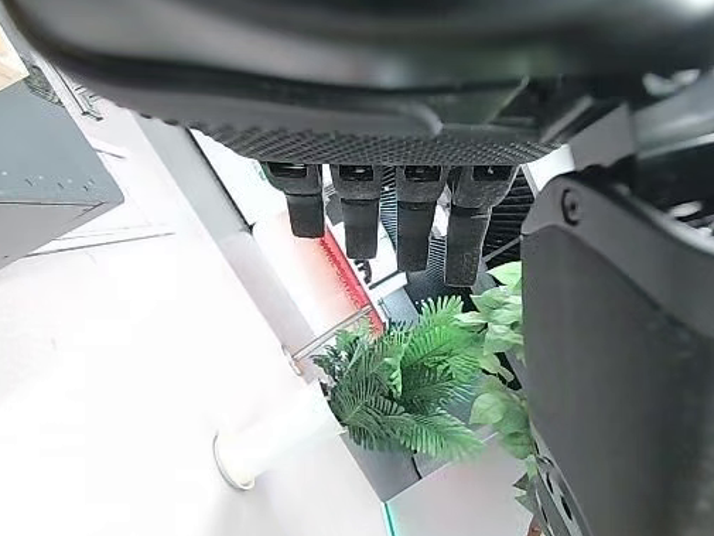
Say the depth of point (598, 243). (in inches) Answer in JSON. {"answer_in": 2.6}
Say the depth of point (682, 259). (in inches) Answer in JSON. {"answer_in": 2.1}
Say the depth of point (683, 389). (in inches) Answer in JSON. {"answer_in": 2.2}
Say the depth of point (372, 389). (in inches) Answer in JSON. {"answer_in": 52.6}
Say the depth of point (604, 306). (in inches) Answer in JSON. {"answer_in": 2.6}
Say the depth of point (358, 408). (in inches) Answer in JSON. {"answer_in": 54.2}
